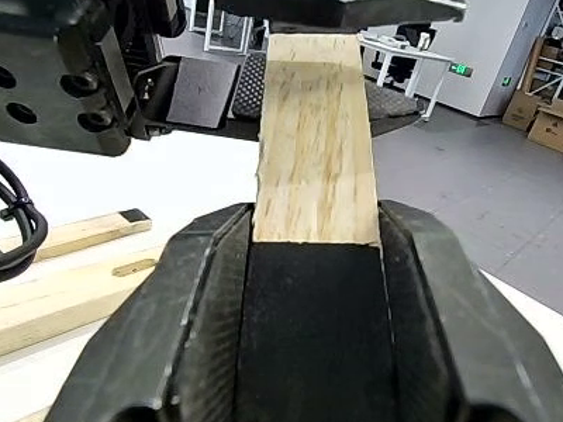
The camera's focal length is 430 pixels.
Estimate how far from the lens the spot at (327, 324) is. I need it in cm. 8.1 cm.
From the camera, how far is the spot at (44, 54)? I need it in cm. 9.1 cm.
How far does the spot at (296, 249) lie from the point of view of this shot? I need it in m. 0.090 m.
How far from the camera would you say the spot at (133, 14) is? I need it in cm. 12.7 cm.
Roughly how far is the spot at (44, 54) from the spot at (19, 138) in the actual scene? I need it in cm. 3.6 cm.
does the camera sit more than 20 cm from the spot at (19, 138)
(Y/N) N.
